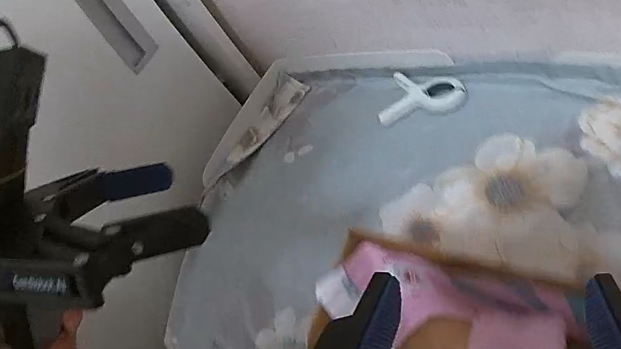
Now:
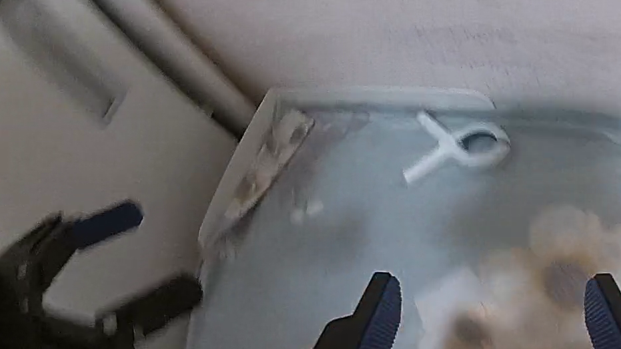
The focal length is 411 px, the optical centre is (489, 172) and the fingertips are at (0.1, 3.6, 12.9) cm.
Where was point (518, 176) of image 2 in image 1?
[470, 114]
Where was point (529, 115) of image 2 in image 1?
[479, 67]
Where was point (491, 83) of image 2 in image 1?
[449, 41]
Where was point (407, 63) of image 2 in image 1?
[385, 28]
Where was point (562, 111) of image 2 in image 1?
[506, 62]
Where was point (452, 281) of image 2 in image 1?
[411, 194]
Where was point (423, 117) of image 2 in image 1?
[398, 75]
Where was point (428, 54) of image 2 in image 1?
[401, 20]
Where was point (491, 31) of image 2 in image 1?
out of view
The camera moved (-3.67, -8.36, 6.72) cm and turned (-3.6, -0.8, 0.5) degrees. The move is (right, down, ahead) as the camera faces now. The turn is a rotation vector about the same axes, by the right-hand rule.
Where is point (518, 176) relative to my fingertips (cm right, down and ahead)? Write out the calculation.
Match in image 1: (470, 114)
Lens distortion: small
Without the rotation = (470, 114) rotated by (3.6, 0.8, -0.5) degrees = (475, 88)
Shift in y = 88 − 176 = -88 px
Pixels from centre = 88 − 172 = -84 px
Depth = (focal length × move down − pixels from centre × move ahead) / shift = (411 × (-8.36) − (-84) × 6.72) / (-88) = (-3435.96 − (-564.48)) / (-88) = -2871.48 / (-88) = 32.6 cm
Right of the camera = (x − centre x) × depth / focal length = (518 − 489) × 32.6 / 411 = 2.3 cm
Down from the camera = (y − centre y) × depth / focal length = (176 − 172) × 32.6 / 411 = 0.3 cm
From the fingertips = (right, down, depth) − fingertips = (2.3, 0.3, 32.6) − (0.1, 3.6, 12.9) = (2.2, -3.3, 19.7) cm
Between the fingers? no
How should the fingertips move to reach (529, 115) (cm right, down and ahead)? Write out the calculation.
Match in image 1: (479, 67)
Lens distortion: small
Without the rotation = (479, 67) rotated by (3.6, 0.8, -0.5) degrees = (484, 39)
Shift in y = 39 − 115 = -76 px
Pixels from centre = 39 − 172 = -133 px
Depth = (focal length × move down − pixels from centre × move ahead) / shift = (411 × (-8.36) − (-133) × 6.72) / (-76) = (-3435.96 − (-893.76)) / (-76) = -2542.2 / (-76) = 33.4 cm
Right of the camera = (x − centre x) × depth / focal length = (529 − 489) × 33.4 / 411 = 3.3 cm
Down from the camera = (y − centre y) × depth / focal length = (115 − 172) × 33.4 / 411 = -4.6 cm
From the fingertips = (right, down, depth) − fingertips = (3.3, -4.6, 33.4) − (0.1, 3.6, 12.9) = (3.2, -8.2, 20.5) cm
Between the fingers? no
